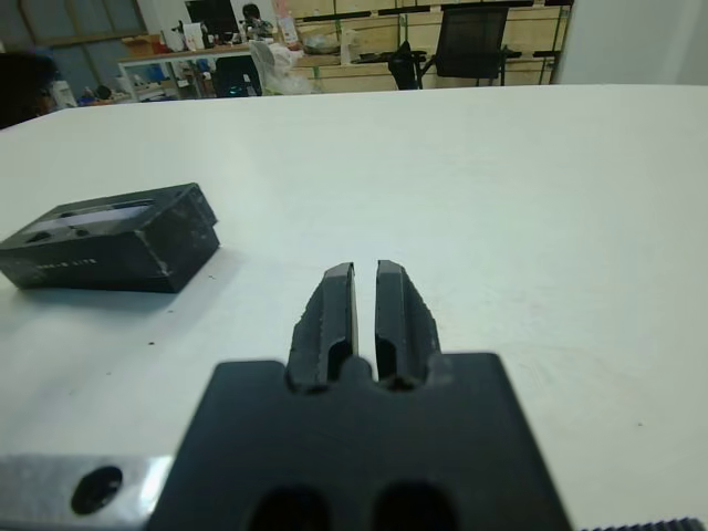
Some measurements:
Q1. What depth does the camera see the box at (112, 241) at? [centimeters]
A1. ~16 cm.

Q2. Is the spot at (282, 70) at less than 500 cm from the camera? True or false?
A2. True.

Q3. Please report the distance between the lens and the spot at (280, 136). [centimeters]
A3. ~41 cm.

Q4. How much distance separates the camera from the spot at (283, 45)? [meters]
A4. ~2.74 m.

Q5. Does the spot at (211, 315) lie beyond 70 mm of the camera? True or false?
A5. True.

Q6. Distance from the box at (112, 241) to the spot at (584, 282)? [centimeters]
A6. ~23 cm.

